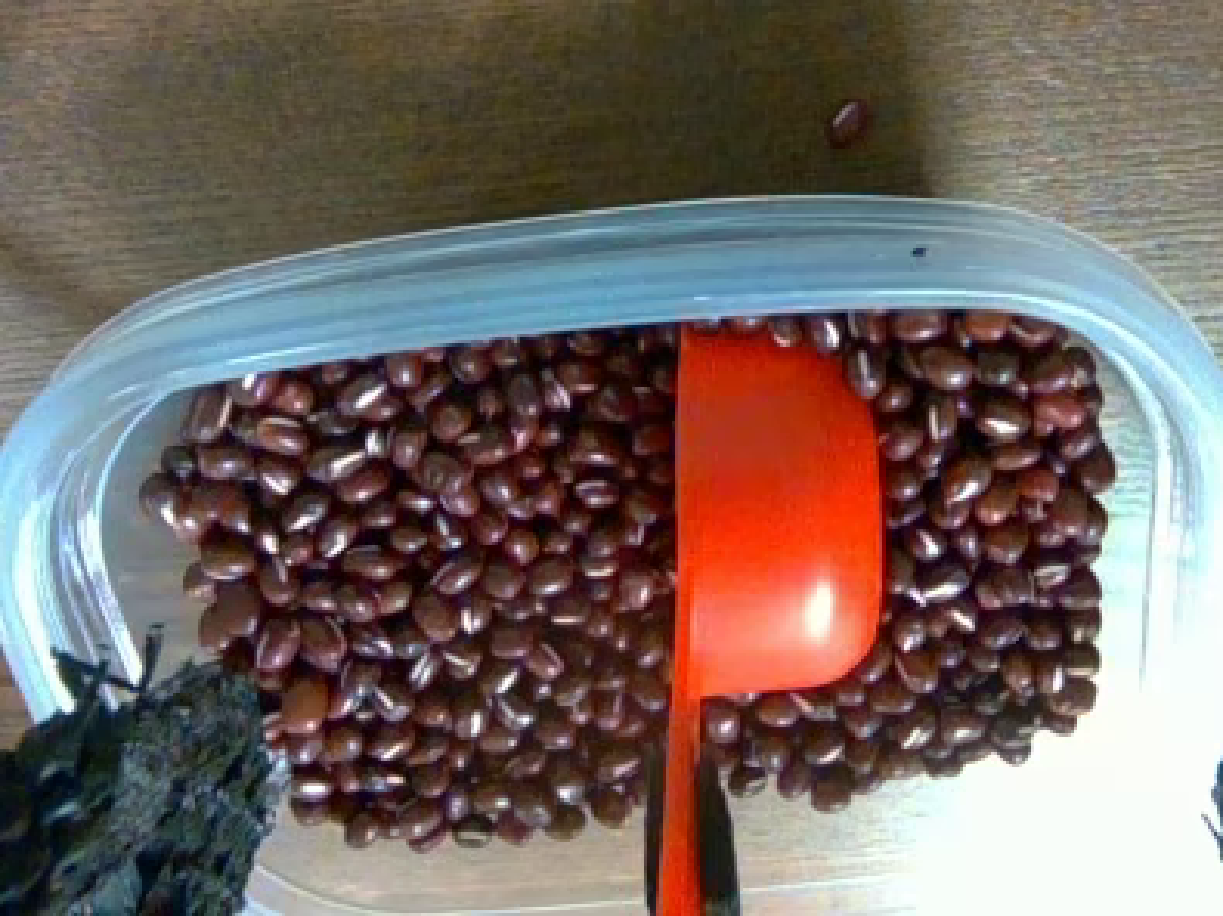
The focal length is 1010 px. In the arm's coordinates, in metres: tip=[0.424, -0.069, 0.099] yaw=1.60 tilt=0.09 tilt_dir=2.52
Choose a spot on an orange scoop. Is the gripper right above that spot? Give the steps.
Orange scoop: at (778, 440)
Where the gripper would land: (743, 502)
Gap right in the image: about 0.005 m
Gap up in the image: about 0.007 m
Image right, in the arm's axes = (cos(yaw), sin(yaw)) = (cos(1.60), sin(1.60)) = (-0.029, 1.000)
Image up, in the arm's axes = (-sin(yaw), cos(yaw)) = (-1.000, -0.029)
Move = gap right * image right + gap up * image up = 0.005 * (-0.029, 1.000) + 0.007 * (-1.000, -0.029) = (-0.007, 0.005) m
Target = tip + move = (0.424, -0.069) + (-0.007, 0.005) = (0.417, -0.064) m
Length of the move = sqrt((-0.007)^2 + 0.005^2) = 0.009 m
Lined up (within 0.02 m)? 0.009 < 0.02, so yes
